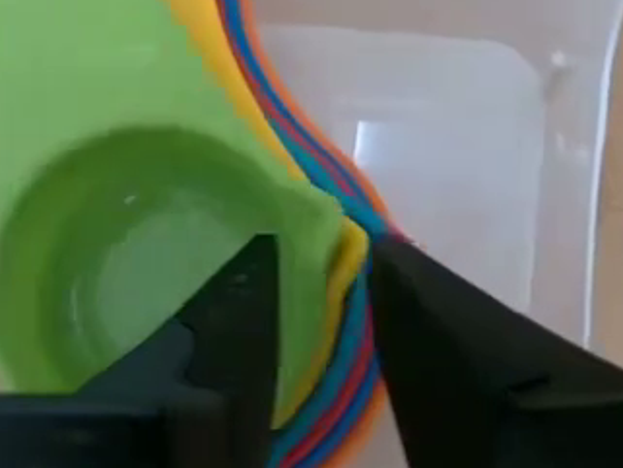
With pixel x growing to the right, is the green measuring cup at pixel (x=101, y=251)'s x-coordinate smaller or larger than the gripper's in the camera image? Smaller
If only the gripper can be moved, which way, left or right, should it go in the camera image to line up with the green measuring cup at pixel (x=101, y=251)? Left
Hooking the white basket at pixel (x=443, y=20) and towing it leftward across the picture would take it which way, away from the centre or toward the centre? Toward the centre
